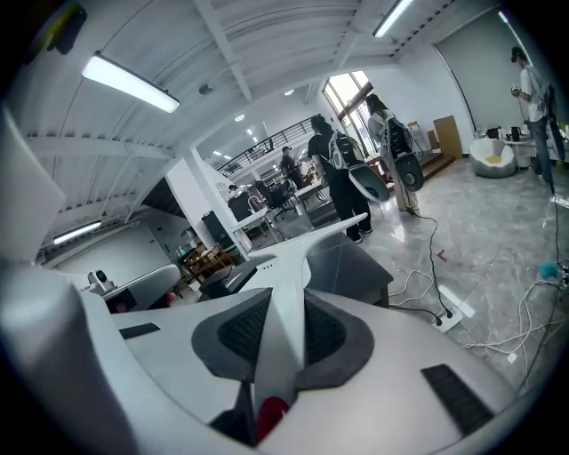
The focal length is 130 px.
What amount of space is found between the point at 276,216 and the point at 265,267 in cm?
283.1

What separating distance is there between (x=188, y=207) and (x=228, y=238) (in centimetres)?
120.6

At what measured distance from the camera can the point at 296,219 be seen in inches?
105.63

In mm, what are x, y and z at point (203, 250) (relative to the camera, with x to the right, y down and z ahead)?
(-1985, 633, 2902)

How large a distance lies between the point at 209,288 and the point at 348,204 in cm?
158.5

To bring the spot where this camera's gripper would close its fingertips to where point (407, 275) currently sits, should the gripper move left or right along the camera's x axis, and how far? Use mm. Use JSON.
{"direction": "right", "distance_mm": 998}

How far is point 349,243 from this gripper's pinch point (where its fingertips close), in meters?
0.408

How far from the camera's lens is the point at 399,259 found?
1003mm

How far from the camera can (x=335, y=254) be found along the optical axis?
435 mm

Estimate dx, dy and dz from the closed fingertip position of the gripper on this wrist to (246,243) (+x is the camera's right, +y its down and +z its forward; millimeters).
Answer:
(-766, 343, 2462)

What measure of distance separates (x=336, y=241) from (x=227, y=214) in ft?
7.755

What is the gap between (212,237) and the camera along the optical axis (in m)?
2.939

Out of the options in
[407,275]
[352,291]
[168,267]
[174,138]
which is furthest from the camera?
[174,138]

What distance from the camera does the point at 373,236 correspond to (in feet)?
4.858

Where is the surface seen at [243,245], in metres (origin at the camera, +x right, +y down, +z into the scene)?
(-0.807, 0.413, 2.450)

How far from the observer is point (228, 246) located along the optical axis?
2944 mm

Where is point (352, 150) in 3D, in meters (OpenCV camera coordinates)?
(0.680, -0.751, 1.204)

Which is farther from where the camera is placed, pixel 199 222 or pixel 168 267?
pixel 199 222

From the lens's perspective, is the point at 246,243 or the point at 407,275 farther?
the point at 246,243

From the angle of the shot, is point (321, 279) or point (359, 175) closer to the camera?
point (321, 279)

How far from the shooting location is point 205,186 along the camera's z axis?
7.341 ft

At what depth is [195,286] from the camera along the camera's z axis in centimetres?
254.3

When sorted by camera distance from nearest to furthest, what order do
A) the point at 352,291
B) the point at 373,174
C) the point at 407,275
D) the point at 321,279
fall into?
the point at 352,291 → the point at 321,279 → the point at 407,275 → the point at 373,174

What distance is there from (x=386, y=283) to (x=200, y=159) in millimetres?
3132

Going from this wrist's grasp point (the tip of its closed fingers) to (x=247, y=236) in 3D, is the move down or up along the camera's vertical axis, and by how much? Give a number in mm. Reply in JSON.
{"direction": "down", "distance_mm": 238}

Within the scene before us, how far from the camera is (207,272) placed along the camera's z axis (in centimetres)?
264.8

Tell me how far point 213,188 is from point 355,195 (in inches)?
94.20
